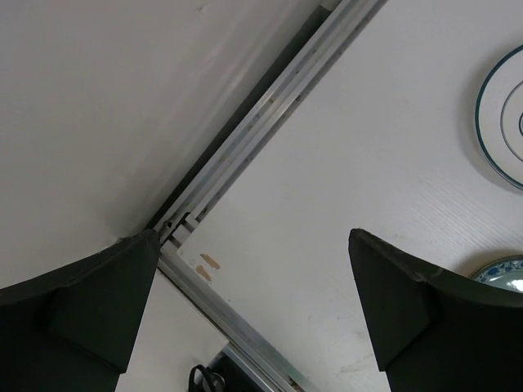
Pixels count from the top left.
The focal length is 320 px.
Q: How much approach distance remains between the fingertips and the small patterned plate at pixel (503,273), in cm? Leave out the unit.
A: 7.8
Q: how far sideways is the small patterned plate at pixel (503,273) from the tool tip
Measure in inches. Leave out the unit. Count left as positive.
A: -10.9
